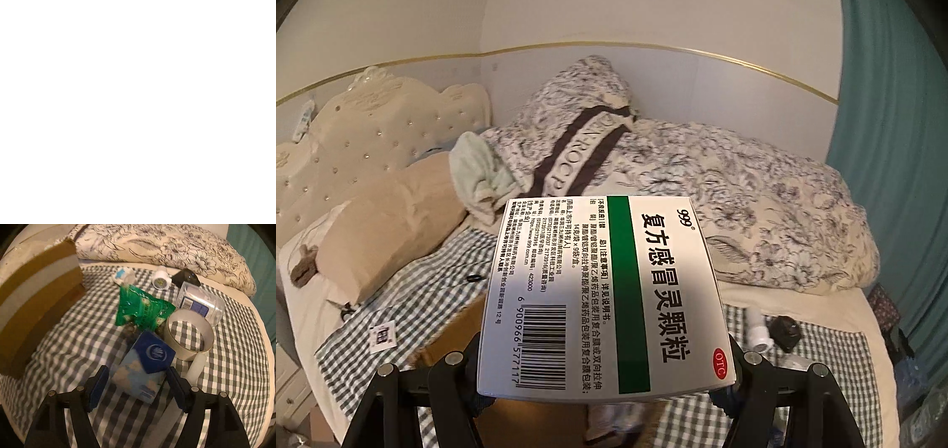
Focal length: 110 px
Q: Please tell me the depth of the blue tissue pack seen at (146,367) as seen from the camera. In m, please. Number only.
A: 0.11
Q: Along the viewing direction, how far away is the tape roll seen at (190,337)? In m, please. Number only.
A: 0.16
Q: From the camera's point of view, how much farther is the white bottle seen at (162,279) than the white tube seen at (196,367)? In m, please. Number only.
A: 0.10
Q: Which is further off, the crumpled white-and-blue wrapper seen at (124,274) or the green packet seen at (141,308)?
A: crumpled white-and-blue wrapper
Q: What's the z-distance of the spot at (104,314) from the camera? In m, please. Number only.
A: 0.19
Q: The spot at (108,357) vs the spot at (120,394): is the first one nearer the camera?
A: No
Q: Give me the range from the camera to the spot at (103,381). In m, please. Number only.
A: 0.09
